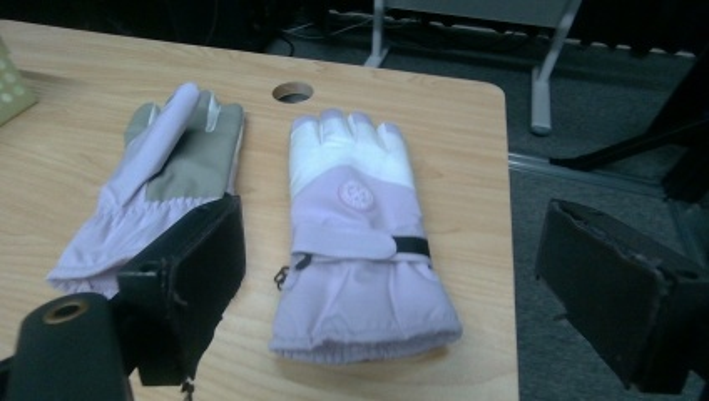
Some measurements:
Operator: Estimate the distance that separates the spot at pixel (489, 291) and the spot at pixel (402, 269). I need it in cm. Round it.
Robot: 7cm
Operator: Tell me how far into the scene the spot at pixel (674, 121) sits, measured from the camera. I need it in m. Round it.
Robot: 1.06m
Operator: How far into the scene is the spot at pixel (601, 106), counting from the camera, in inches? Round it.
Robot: 59in
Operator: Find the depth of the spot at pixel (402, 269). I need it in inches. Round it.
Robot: 9in
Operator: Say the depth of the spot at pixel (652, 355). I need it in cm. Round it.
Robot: 6cm
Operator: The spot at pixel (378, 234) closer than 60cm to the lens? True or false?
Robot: True
